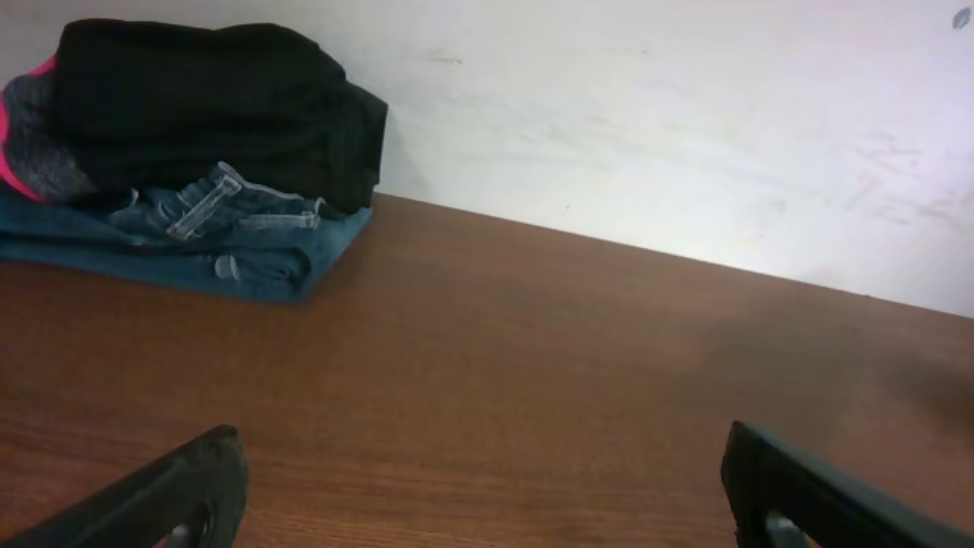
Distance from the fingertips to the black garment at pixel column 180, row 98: 38.5 centimeters.
